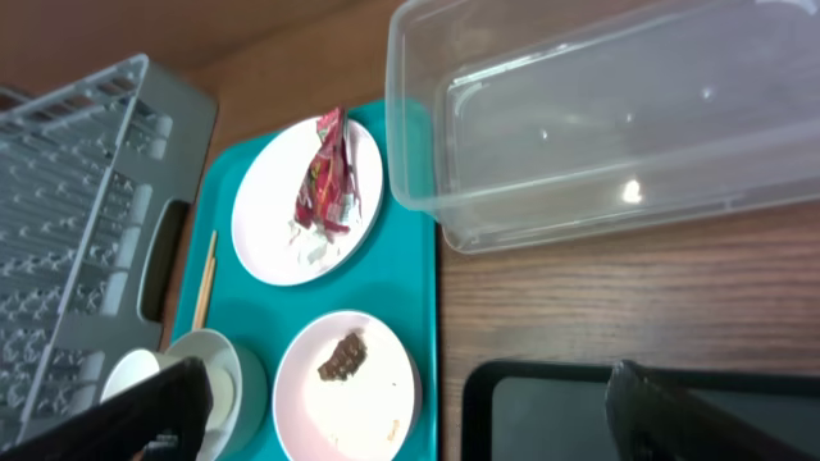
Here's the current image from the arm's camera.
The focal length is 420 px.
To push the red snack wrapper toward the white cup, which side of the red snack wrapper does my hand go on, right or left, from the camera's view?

Right.

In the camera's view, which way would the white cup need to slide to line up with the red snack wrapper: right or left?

Right.

